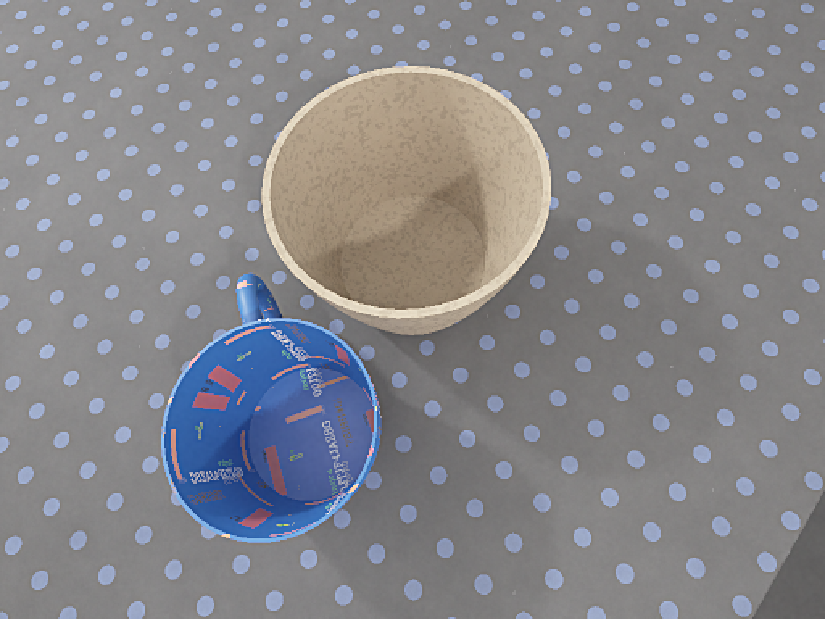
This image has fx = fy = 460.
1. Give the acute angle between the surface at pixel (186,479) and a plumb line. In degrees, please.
2 deg
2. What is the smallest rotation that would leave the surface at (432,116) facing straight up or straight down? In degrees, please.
81 deg
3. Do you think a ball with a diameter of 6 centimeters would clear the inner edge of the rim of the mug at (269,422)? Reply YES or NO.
YES
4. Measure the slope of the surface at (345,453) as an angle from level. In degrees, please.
0 deg
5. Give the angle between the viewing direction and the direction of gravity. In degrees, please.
18 deg
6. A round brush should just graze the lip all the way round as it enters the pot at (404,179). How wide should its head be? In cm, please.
13 centimeters
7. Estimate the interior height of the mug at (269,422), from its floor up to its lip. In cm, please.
8 centimeters
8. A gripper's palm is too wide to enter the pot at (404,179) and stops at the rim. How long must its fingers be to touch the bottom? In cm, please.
9 centimeters
